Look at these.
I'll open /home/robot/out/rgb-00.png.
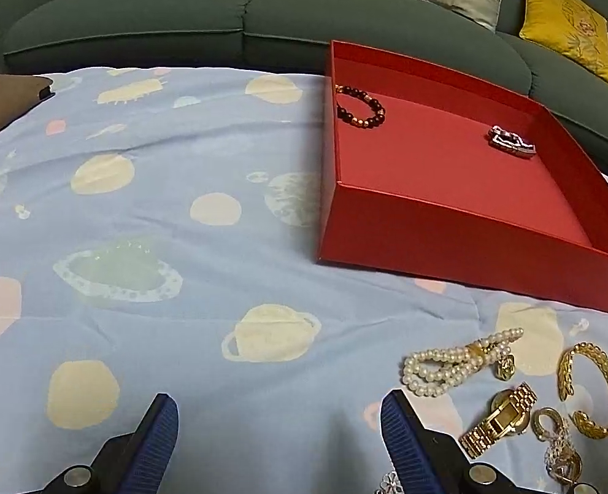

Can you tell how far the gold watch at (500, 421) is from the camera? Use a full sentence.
The gold watch at (500, 421) appears at a camera distance of 14.0 centimeters.
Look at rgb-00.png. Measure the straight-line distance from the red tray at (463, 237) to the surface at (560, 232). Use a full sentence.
Measured in 3D, the distance from the red tray at (463, 237) to the surface at (560, 232) is 15.6 centimeters.
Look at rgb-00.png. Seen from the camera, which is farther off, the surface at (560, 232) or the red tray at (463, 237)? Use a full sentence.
Of the surface at (560, 232) and the red tray at (463, 237), the camera is farther from the surface at (560, 232).
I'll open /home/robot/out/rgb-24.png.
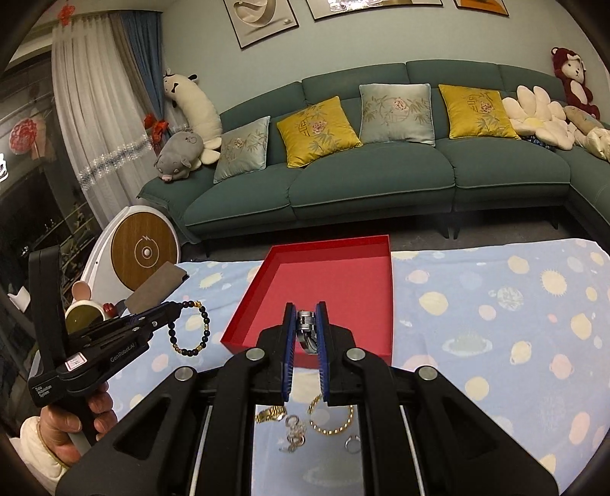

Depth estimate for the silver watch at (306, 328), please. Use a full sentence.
The photo places the silver watch at (306, 328) at a depth of 11.7 centimeters.
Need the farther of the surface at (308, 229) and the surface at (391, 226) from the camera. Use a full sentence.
Comparing the surface at (391, 226) and the surface at (308, 229), the more distant object is the surface at (308, 229).
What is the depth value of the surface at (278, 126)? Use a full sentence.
Measured from the camera, the surface at (278, 126) is 133.1 centimeters away.
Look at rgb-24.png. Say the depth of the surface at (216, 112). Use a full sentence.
Judging by eye, the surface at (216, 112) is 160.9 centimeters from the camera.
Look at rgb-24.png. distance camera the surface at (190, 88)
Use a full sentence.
Along the camera's viewing axis, the surface at (190, 88) is 144.1 centimeters out.
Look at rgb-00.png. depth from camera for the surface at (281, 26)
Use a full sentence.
From where the picture was taken, the surface at (281, 26) is about 74.8 centimeters away.
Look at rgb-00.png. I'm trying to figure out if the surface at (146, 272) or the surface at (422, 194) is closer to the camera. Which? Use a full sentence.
Of the surface at (146, 272) and the surface at (422, 194), the shallower in depth is the surface at (146, 272).
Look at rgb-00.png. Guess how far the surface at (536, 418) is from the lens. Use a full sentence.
The camera depth at the surface at (536, 418) is 14.7 centimeters.
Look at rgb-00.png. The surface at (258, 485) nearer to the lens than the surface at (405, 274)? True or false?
True
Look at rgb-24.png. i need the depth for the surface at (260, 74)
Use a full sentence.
The surface at (260, 74) is at a depth of 136.7 centimeters.
